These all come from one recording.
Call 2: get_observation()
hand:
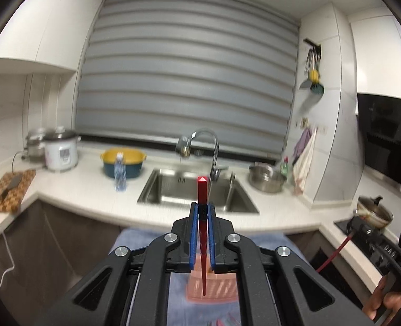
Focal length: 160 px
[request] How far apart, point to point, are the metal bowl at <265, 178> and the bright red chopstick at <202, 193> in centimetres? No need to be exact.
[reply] 91
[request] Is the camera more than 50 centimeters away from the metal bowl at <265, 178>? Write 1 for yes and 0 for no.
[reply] 1
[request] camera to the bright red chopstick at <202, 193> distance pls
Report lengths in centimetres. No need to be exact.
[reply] 11
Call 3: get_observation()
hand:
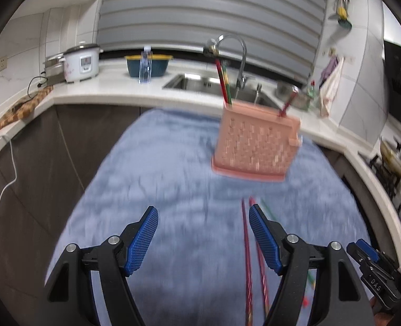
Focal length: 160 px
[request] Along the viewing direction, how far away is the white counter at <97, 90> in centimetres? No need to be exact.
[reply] 54
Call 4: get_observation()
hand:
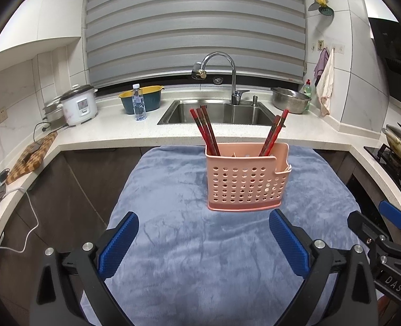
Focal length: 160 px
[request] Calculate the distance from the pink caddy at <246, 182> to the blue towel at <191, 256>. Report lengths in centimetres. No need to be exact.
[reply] 18
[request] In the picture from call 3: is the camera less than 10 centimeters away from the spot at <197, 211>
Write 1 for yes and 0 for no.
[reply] 0
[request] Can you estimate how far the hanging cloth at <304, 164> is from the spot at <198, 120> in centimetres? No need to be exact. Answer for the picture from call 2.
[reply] 75
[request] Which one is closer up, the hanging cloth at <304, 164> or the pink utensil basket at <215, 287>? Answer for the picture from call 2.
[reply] pink utensil basket
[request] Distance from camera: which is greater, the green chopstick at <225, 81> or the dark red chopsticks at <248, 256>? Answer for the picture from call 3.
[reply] green chopstick
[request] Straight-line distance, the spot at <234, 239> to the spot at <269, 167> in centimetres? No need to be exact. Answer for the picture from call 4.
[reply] 16
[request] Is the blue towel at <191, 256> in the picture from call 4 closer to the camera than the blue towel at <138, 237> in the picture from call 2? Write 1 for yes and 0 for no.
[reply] 1
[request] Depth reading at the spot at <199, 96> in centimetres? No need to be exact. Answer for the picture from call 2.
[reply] 102
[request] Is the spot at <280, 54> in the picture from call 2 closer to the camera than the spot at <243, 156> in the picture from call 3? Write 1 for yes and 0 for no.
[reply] 0
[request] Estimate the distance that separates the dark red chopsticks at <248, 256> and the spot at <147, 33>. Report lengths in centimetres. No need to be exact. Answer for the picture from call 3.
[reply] 127
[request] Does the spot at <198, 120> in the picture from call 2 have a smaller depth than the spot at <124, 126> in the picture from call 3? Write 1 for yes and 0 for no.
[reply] 0
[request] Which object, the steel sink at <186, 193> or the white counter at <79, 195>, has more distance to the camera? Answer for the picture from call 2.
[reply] steel sink
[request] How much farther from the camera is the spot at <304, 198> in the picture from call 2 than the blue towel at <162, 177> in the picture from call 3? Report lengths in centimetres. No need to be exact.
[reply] 54
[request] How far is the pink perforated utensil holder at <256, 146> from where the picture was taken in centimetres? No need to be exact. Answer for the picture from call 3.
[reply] 31
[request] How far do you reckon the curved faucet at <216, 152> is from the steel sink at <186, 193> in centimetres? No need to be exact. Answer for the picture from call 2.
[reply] 34
